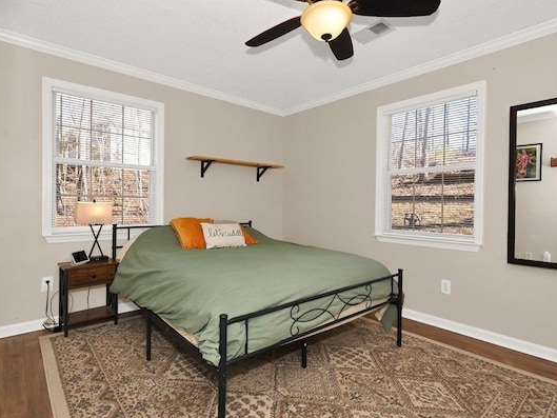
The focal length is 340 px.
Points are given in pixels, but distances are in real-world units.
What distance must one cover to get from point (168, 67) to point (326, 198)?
232cm

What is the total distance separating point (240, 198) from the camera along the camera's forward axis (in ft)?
14.7

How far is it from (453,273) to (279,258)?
1670 mm

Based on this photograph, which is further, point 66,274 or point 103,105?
point 103,105

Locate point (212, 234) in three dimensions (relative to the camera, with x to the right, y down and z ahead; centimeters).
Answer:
(-66, 25, 340)

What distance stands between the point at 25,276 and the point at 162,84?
2.29 metres

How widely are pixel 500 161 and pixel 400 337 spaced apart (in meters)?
1.69

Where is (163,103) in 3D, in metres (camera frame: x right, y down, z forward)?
(-1.27, -1.17, 3.76)

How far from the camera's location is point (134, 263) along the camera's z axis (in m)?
2.86

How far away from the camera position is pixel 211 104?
4152 millimetres

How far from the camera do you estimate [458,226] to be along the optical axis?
3116mm

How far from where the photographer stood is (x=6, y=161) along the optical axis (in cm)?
289

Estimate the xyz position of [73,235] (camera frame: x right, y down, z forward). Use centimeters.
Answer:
(-192, 25, 322)

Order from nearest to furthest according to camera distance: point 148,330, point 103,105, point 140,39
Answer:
point 148,330 < point 140,39 < point 103,105

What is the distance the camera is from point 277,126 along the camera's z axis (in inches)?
190

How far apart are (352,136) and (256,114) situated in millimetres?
1422

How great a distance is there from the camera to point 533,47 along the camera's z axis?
8.43 ft

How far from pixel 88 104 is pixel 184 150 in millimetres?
1025

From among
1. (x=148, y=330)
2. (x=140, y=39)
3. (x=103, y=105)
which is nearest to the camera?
(x=148, y=330)

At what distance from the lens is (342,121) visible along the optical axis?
404cm

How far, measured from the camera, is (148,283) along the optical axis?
2.51 meters

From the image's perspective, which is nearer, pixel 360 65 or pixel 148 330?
pixel 148 330

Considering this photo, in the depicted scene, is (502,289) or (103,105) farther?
(103,105)
